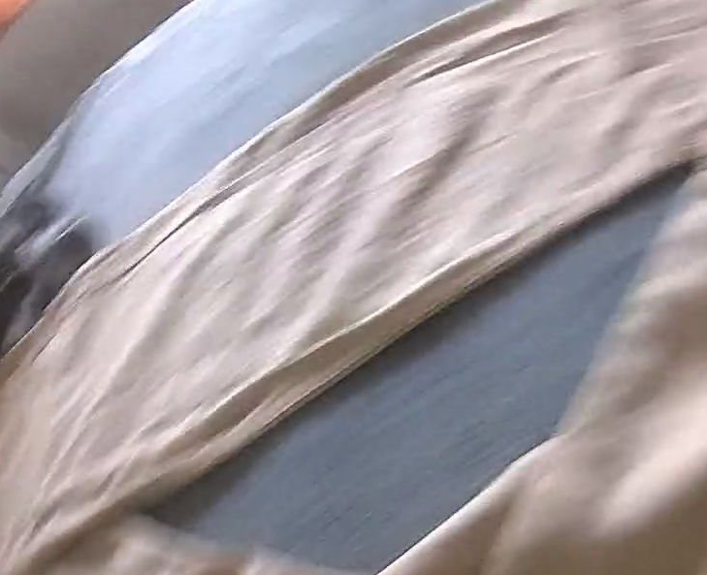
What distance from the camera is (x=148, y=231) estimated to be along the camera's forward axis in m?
0.661

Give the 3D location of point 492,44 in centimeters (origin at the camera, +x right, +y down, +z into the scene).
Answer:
(8.6, -16.5, 46.6)

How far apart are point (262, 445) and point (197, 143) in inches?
14.92

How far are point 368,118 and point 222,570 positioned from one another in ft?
1.039

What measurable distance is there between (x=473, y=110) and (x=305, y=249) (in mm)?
139

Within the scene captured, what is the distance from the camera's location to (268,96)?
0.645 metres

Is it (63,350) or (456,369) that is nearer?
(456,369)

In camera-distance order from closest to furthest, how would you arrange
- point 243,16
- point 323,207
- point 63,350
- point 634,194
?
point 634,194
point 323,207
point 63,350
point 243,16

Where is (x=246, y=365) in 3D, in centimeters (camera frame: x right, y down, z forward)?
(-6.7, 4.6, 45.2)

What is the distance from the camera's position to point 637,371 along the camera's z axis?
252 millimetres

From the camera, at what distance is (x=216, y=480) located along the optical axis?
426 mm

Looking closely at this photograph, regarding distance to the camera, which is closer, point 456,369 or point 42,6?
point 456,369

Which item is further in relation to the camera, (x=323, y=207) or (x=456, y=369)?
(x=323, y=207)

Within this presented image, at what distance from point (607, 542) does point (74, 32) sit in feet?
5.618

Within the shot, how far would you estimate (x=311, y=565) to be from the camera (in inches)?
13.49

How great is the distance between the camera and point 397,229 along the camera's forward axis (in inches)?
16.59

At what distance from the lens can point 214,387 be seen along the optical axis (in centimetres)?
46.4

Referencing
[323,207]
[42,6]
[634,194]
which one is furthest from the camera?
[42,6]

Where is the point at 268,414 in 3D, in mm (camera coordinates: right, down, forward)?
(-49, 71, 413)

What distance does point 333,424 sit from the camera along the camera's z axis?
381 millimetres

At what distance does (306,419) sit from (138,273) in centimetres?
29.6

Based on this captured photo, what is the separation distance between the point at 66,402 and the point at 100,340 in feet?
0.202

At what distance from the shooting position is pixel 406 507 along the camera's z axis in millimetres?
317
